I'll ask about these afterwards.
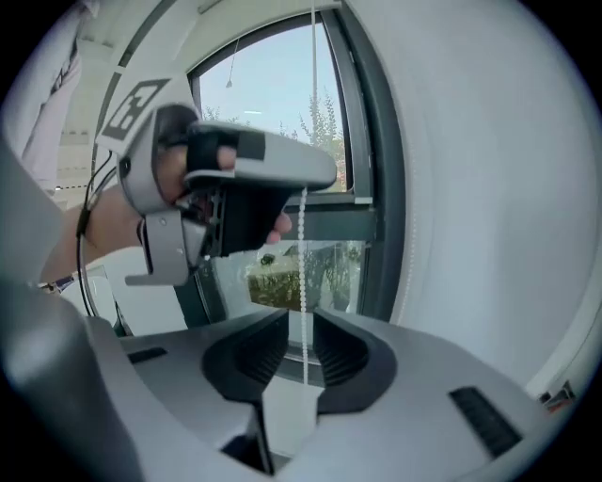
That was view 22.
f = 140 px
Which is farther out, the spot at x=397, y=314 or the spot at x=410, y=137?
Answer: Probably the spot at x=397, y=314.
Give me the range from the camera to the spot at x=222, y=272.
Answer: It's roughly 65 centimeters from the lens.
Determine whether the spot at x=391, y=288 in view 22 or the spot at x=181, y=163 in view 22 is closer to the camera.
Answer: Looks like the spot at x=181, y=163 in view 22.
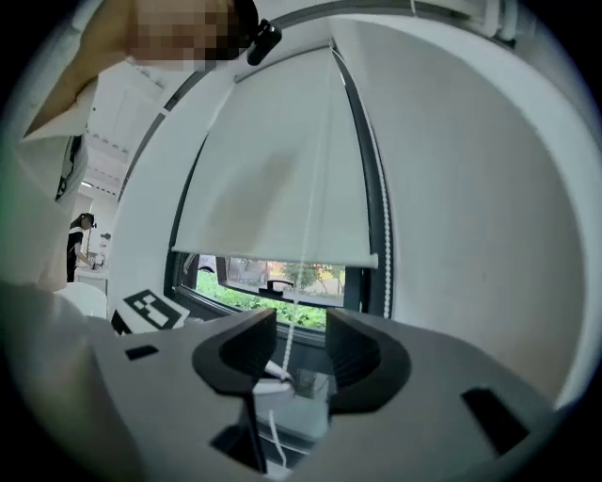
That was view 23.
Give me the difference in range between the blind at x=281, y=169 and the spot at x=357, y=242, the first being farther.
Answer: Close to 10 centimeters.
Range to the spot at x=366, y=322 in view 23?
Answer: Somewhere near 7 centimeters.
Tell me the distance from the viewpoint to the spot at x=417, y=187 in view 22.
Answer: I'd say 16 centimeters.
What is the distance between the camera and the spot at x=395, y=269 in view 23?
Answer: It's about 19 centimeters away.
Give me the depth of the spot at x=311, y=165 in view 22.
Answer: Its depth is about 10 centimeters.
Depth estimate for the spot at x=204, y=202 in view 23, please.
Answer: About 46 centimeters.
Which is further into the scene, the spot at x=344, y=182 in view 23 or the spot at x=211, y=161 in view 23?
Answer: The spot at x=211, y=161 in view 23 is the farther one.
